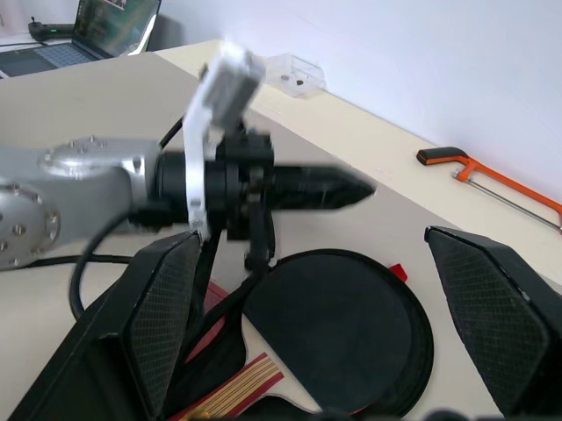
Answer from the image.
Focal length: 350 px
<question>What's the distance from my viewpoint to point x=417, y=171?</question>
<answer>59.4 cm</answer>
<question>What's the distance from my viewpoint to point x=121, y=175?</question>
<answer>20.9 cm</answer>
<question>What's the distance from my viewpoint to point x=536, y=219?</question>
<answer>53.8 cm</answer>
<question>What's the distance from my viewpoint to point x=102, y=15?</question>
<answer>101.1 cm</answer>
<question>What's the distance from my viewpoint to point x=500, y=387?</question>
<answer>7.1 cm</answer>
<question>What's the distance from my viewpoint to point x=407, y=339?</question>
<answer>32.5 cm</answer>
